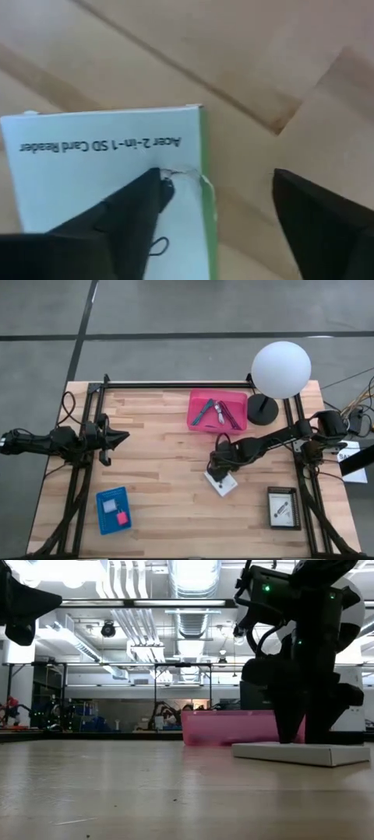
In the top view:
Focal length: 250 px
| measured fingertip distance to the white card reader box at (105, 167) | 48 millimetres |
